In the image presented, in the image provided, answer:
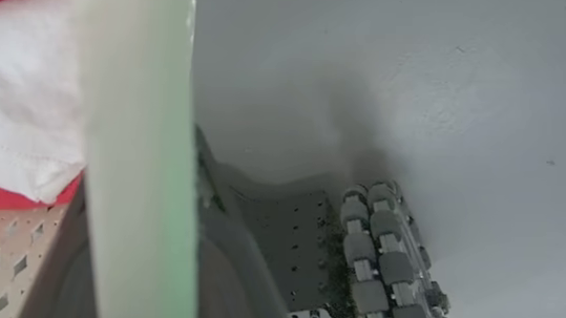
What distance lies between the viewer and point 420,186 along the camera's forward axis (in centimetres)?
49.5

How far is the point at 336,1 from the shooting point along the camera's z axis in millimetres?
414

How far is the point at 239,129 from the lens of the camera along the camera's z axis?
476mm

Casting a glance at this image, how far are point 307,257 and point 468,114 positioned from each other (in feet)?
0.56

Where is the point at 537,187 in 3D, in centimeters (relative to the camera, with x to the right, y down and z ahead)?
(19.8, 2.0, 49.1)

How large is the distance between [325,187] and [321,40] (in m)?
0.14

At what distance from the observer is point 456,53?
17.07 inches

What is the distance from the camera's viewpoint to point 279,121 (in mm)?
469

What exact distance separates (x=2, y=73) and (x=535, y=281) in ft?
1.65

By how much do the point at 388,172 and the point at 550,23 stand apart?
6.38 inches

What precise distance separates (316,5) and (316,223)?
0.17 meters

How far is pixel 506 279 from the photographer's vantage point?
0.54 meters

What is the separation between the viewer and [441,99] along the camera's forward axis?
0.45 meters

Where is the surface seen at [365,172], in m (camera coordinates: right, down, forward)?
(0.068, 0.010, 0.491)

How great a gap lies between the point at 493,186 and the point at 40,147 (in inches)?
15.84

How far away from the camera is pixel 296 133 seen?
475mm

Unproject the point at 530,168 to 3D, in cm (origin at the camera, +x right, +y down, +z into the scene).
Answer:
(19.1, 0.5, 48.1)

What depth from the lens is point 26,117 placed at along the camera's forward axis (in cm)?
17.6
